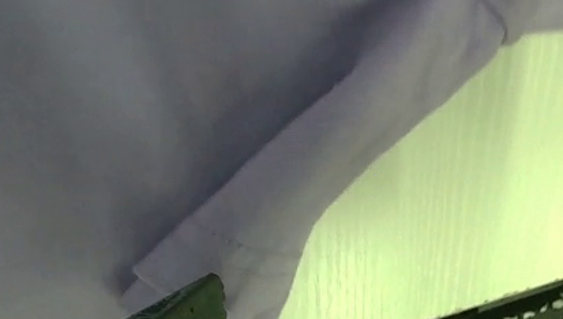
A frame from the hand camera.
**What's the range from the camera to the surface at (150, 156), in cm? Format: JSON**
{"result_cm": 16.1}

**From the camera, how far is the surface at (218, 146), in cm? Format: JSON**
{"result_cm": 16.5}

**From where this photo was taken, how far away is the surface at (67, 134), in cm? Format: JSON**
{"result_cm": 15.4}

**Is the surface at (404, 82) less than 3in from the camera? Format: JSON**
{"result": false}

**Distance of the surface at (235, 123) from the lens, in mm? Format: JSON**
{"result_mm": 162}

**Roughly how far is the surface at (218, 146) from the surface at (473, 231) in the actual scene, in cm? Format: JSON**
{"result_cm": 9.9}

